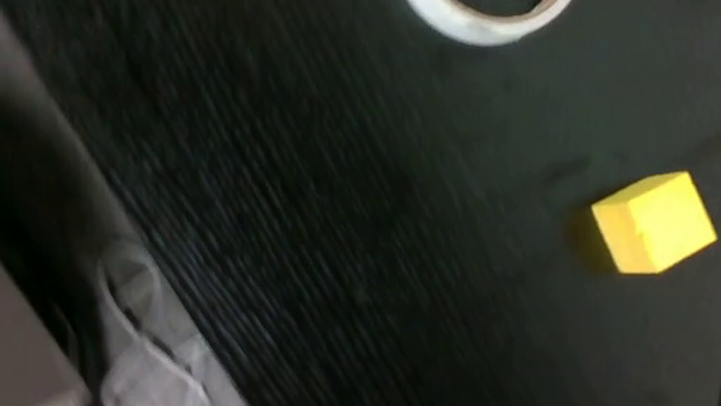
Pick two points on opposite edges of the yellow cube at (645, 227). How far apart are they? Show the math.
Physical size: about 4.7 cm
Opposite edges: (607, 246), (701, 202)
Apparent size = sqrt((701 - 607)^2 + (246 - 202)^2) = 104 px
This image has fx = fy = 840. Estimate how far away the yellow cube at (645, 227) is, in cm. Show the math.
Depth = focal length * physical size / apparent size = 840 * 4.7 / 104 = 38.0 cm
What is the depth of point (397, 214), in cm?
37.7
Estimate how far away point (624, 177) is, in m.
0.420
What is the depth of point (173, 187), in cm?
34.6
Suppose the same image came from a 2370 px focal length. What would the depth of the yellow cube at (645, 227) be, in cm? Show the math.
Depth = focal length * physical size / apparent size = 2370 * 4.7 / 104 = 107.1 cm
